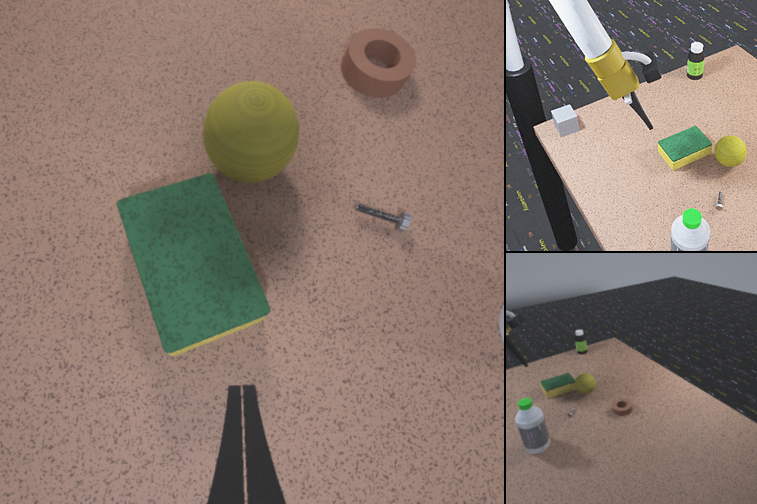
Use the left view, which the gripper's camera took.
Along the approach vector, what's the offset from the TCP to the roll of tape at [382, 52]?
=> 22.0 centimeters
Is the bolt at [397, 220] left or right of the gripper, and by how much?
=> right 11.7 centimeters
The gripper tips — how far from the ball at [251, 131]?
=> 15.5 centimeters
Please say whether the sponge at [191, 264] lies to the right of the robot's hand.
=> no
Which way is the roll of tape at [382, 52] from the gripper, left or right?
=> right
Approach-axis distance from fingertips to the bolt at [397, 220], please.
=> 14.9 centimeters
